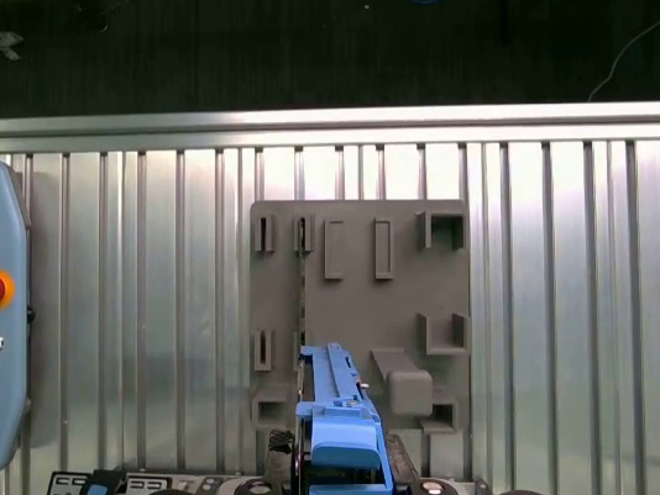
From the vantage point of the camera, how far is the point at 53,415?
474 millimetres

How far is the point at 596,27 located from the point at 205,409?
140.7 cm

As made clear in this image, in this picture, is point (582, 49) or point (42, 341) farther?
point (582, 49)

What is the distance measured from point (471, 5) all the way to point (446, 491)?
144.8cm

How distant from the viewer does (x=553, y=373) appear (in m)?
0.47

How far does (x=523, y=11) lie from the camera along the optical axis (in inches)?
52.27

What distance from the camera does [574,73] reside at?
132.4 centimetres

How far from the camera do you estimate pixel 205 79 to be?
1.33 metres

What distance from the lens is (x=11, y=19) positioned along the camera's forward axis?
4.321ft

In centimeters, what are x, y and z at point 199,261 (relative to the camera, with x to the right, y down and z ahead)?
(-12.9, 1.3, 47.8)

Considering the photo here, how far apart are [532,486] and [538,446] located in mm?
39

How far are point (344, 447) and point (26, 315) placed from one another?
42.8 cm

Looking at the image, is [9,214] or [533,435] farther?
[533,435]

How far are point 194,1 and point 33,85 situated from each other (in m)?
0.51

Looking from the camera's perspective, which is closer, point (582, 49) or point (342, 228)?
point (342, 228)

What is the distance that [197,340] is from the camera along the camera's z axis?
0.48m

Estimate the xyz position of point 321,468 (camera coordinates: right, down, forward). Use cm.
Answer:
(-0.2, 5.8, 12.7)

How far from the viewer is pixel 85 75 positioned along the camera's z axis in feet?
4.34

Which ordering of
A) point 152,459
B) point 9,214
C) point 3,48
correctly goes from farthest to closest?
point 3,48 → point 152,459 → point 9,214

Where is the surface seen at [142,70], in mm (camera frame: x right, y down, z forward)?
(-520, -490, 1325)

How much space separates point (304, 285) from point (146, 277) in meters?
0.16

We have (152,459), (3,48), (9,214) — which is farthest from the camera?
(3,48)

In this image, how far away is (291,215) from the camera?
18.50 inches
